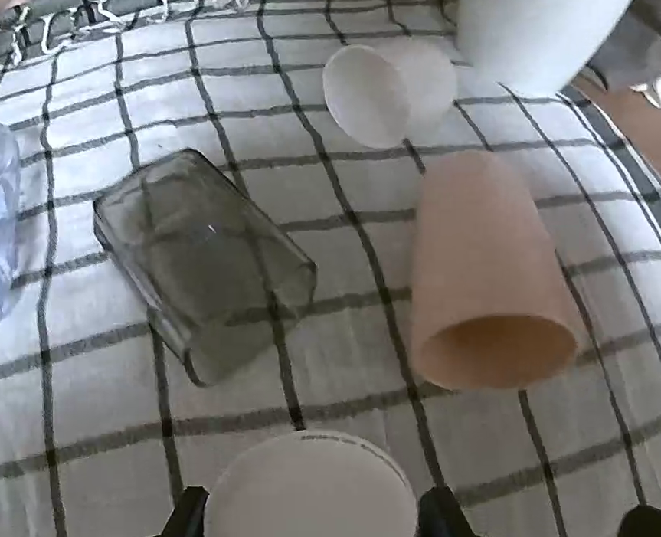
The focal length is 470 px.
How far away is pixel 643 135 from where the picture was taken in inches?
15.20

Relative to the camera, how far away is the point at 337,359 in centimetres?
22.0

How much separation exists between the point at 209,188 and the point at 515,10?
0.917 ft

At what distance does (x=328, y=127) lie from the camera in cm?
30.9

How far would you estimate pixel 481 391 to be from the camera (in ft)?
0.716

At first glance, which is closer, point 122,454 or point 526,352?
point 122,454

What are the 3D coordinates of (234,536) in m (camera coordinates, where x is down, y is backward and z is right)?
(0.060, -0.092, -0.022)

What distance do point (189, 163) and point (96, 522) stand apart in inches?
6.64

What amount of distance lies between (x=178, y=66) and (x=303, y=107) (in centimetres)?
11.5

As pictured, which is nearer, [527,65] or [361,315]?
[361,315]

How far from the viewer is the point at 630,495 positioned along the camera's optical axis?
0.194 m

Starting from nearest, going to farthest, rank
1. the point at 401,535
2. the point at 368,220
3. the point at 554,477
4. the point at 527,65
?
the point at 401,535
the point at 554,477
the point at 368,220
the point at 527,65

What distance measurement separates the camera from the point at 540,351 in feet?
0.664

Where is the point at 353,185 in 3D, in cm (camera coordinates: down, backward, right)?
(-5.1, -28.2, 1.4)

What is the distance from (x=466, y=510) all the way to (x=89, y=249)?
0.786ft

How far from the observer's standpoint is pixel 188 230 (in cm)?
18.7

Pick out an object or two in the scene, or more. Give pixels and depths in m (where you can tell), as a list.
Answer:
- pink cup (487, 279): 0.173 m
- white cup (384, 88): 0.266 m
- white plant pot (537, 11): 0.298 m
- grey glass tumbler (207, 257)

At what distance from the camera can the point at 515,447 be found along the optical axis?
8.04 inches
